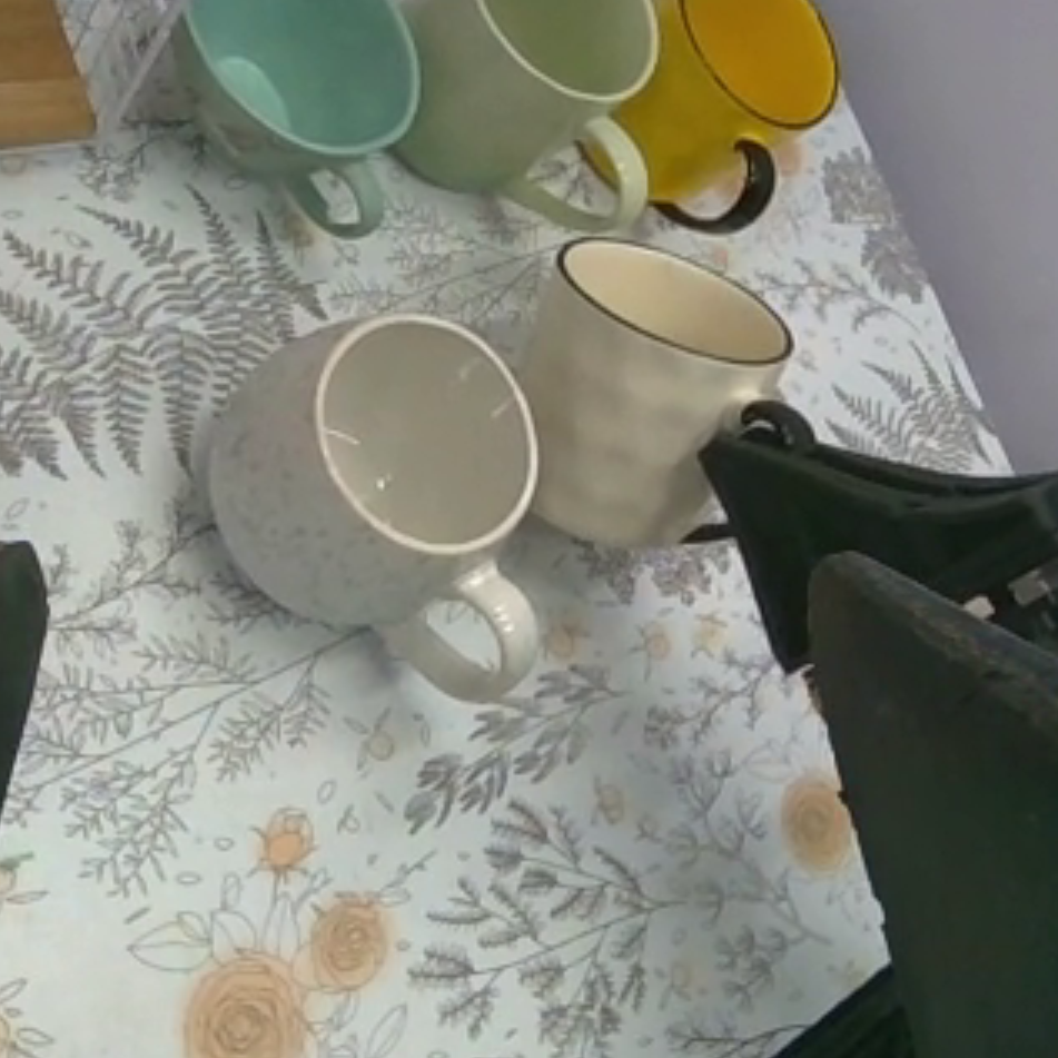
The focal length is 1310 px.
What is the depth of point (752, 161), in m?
0.528
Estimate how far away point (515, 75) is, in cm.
46.8
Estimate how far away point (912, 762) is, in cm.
11.9
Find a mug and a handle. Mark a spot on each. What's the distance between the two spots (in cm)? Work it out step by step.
Mug: pixel (375, 458), depth ≈ 44.9 cm
Handle: pixel (485, 592), depth ≈ 40.1 cm
Gap in the image plane ≈ 5.3 cm
Depth gap = 44.9 - 40.1 = 4.8 cm
Total distance = √(gap in the image plane² + depth gap²) = √(5.3² + 4.8²) = 7.2 cm
